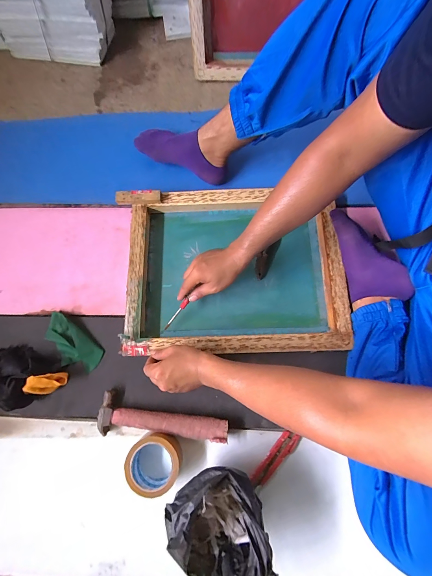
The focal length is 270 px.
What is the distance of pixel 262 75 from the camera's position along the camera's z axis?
43.8 centimetres

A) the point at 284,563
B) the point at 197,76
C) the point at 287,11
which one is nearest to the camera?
the point at 284,563

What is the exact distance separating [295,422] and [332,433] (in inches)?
1.83

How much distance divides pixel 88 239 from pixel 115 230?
6.8 cm

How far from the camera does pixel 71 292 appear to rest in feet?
2.035

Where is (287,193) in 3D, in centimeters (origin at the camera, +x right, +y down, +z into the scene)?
(11.5, -15.3, 43.2)

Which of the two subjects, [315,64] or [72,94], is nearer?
[315,64]

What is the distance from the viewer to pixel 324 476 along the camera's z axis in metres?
0.524

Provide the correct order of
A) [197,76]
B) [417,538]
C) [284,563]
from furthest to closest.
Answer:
1. [197,76]
2. [284,563]
3. [417,538]

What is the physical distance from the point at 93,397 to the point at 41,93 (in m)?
0.852

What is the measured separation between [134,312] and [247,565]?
46.3 centimetres

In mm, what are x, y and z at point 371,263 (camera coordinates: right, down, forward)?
(316, -50, 540)

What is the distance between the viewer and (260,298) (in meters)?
0.605

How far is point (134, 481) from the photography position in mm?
492

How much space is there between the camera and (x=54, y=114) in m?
0.780

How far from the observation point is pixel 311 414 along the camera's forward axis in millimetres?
327

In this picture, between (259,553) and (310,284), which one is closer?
(259,553)

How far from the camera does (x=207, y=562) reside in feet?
1.424

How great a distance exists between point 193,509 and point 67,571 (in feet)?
1.069

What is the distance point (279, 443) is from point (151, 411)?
264mm

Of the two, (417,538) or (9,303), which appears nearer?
(417,538)

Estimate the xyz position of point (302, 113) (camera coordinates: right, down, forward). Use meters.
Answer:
(0.150, -0.301, 0.460)

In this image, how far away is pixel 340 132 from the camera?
1.201 ft
